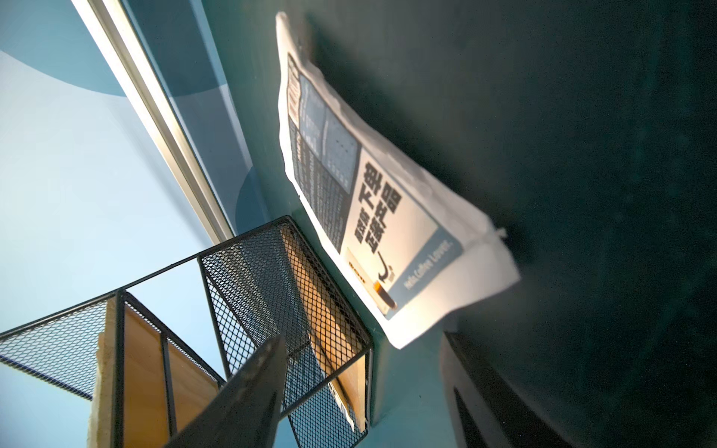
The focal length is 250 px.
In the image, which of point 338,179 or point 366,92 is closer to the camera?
point 366,92

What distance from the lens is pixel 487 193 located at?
63 mm

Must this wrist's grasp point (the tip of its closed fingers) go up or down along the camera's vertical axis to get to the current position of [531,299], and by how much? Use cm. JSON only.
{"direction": "up", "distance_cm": 3.1}

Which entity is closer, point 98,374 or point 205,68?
point 98,374

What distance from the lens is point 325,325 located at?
8.66 inches

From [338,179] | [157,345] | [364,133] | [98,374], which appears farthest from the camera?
[157,345]

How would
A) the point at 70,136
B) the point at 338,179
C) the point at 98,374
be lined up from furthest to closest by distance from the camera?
the point at 70,136
the point at 98,374
the point at 338,179

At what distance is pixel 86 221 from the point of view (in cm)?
33.5

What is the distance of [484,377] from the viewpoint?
0.239 ft

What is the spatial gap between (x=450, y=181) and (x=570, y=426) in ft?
0.228

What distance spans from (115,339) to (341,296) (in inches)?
6.59

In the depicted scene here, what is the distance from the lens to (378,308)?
0.415ft

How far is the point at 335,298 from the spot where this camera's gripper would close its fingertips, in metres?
0.121

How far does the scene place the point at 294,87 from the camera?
11.2 centimetres

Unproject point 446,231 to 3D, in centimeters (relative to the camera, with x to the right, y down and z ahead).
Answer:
(2.4, 0.4, 6.9)

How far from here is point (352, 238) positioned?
120mm

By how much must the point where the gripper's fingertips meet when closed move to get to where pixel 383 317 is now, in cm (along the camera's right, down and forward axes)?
(0.8, -0.3, 3.1)

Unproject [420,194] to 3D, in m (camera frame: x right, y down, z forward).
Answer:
(0.018, -0.005, 0.073)

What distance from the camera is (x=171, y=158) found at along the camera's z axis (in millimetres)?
298

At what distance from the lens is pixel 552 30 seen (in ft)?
0.139

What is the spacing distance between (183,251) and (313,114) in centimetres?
44.9

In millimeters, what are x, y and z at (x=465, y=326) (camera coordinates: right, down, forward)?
(38, 37, 89)

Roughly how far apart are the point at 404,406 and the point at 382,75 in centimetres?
19.3

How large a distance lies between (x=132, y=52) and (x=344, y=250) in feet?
0.929

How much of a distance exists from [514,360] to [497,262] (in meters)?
0.035

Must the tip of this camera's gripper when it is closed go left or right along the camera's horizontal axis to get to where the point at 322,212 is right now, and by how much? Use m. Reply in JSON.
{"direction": "left", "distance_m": 0.025}

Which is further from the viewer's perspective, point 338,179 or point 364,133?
point 338,179
